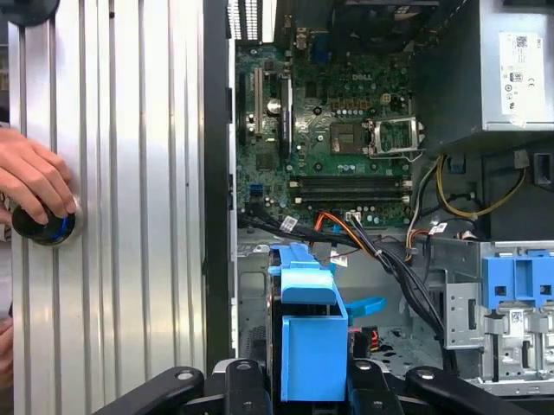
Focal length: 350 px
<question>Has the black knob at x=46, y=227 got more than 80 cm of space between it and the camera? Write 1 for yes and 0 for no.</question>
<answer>0</answer>
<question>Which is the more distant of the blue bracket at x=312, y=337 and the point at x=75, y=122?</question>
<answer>the point at x=75, y=122</answer>
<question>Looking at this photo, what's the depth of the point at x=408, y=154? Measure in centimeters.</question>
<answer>45.0 cm</answer>
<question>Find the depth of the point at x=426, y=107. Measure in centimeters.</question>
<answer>42.9 cm</answer>
